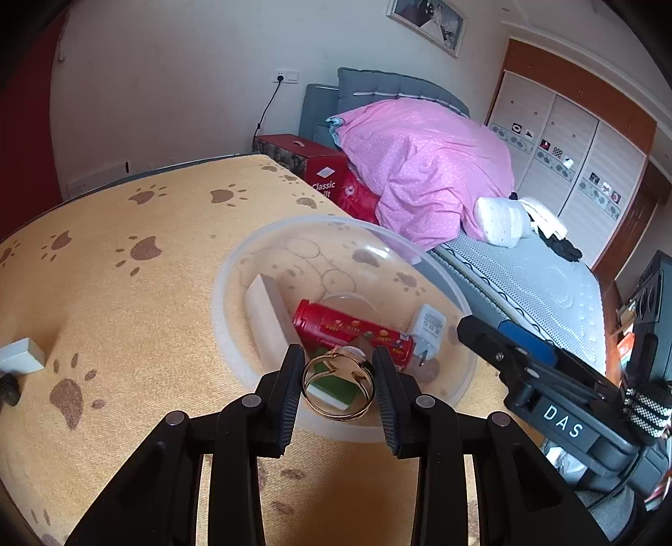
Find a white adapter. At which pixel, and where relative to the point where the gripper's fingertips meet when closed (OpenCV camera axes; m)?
[428, 330], offset (0.078, 0.004, 0.078)

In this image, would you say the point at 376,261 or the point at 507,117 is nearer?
the point at 376,261

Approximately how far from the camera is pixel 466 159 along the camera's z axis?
1000 millimetres

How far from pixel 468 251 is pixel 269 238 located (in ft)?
3.394

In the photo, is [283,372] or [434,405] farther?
[283,372]

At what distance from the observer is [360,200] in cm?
131.7

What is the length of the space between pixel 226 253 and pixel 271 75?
59.02 inches

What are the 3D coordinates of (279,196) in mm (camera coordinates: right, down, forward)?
(-84, -131, 359)

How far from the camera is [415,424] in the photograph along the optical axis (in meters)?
0.069

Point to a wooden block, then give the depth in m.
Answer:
(269, 319), 0.175 m

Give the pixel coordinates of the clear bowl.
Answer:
[235,269]

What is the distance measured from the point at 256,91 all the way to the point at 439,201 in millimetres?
1193

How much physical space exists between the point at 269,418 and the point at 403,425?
0.137ft

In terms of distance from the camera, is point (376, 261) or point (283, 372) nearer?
point (283, 372)

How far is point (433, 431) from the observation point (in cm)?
6.1

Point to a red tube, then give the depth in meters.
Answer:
[352, 332], 0.179 meters

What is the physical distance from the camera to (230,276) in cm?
19.1

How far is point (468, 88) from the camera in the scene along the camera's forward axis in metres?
2.038

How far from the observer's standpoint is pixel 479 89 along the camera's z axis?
2.134 meters

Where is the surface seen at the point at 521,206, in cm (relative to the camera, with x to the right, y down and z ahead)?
(113.8, -48.6, 124.4)

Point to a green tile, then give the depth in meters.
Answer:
(332, 389), 0.111 meters

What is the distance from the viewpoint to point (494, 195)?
121.3cm
